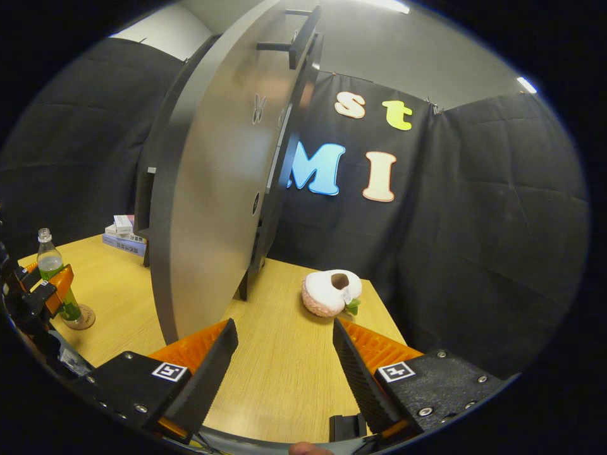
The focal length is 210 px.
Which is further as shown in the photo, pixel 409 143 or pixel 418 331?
pixel 409 143

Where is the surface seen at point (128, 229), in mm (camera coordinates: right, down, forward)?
(-541, 1, 452)

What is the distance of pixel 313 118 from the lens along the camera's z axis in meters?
0.896

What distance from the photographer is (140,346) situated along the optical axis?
210 mm

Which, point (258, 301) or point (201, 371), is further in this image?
point (258, 301)

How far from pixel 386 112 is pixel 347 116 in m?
0.269

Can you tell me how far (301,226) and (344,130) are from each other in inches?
23.67

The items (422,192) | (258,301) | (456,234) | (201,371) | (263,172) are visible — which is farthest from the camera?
(422,192)

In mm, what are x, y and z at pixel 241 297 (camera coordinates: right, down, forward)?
(-162, 215, 493)

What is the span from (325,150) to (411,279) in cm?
79.8

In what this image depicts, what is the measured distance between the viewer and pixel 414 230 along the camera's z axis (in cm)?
87.9

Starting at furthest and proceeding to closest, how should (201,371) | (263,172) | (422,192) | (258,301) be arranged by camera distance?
(422,192)
(258,301)
(263,172)
(201,371)

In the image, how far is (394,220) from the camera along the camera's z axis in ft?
3.027

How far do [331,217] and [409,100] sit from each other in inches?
41.58

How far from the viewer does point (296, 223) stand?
0.900m

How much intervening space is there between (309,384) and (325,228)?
0.733m

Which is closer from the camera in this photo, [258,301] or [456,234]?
[258,301]

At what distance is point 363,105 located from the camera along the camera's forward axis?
922 mm

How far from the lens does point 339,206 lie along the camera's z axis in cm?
91.8

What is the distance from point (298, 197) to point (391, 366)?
0.858m

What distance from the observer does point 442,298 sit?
2.186ft

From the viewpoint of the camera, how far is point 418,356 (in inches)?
3.07

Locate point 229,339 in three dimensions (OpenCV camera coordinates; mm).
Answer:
(-53, 94, 121)
